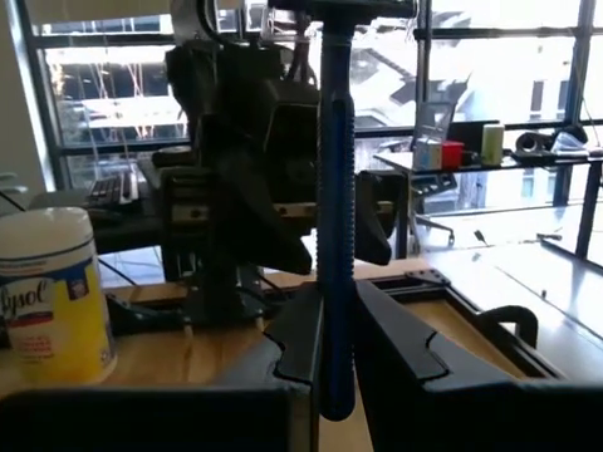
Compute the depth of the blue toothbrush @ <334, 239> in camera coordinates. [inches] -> 3.9
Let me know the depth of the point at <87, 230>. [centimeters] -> 47.2
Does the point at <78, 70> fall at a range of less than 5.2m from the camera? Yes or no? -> yes
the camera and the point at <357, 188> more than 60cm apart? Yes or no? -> no
